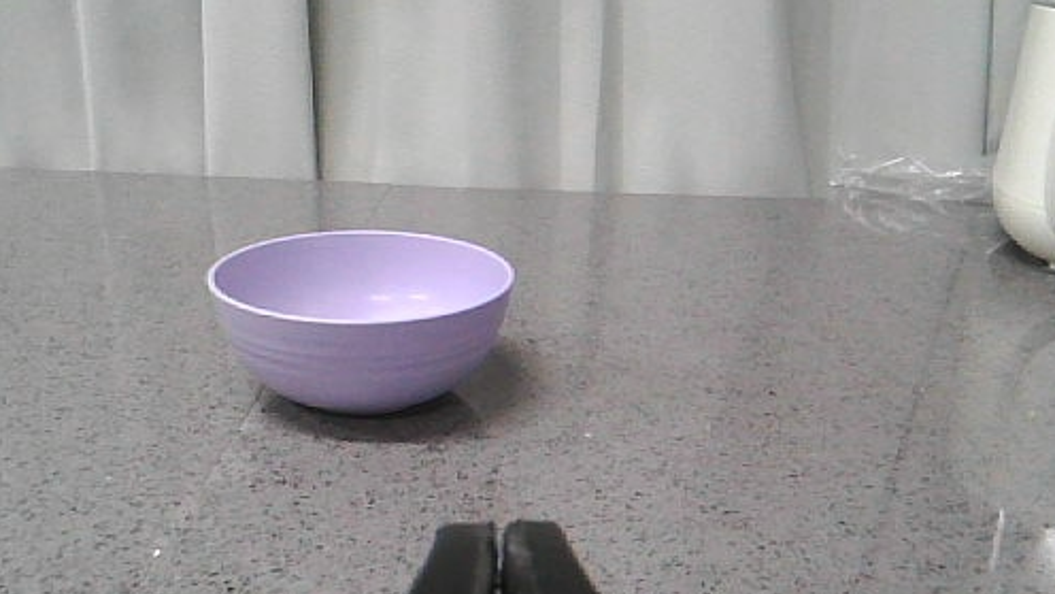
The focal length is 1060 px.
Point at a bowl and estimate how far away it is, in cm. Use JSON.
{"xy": [434, 290], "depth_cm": 51.7}
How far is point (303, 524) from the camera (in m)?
0.377
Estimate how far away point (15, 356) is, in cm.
51.5
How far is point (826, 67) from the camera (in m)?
0.879
